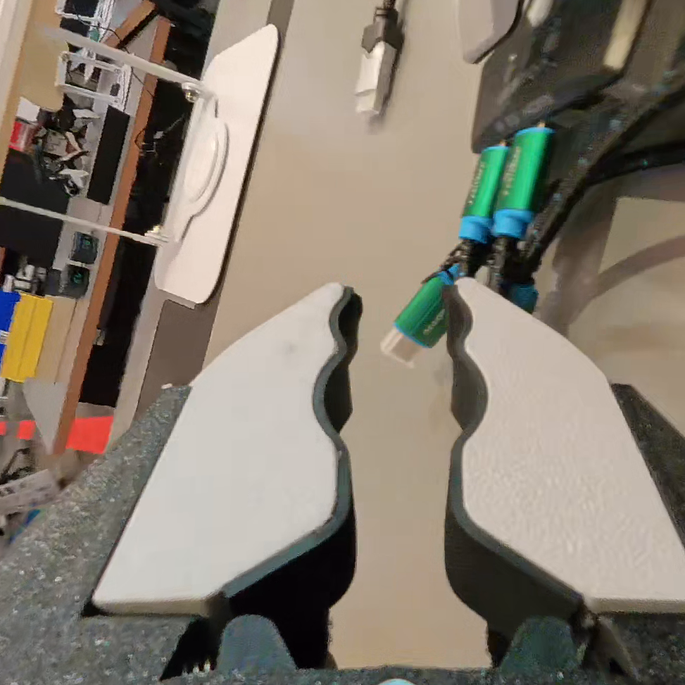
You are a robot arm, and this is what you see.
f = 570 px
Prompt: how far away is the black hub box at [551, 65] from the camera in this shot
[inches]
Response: 5.8

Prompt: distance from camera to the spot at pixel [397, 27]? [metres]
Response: 0.296

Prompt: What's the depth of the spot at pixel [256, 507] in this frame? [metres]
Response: 0.075

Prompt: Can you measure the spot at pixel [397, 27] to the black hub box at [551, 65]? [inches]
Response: 6.9

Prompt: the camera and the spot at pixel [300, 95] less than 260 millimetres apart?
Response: no

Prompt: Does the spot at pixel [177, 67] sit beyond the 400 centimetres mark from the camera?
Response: no

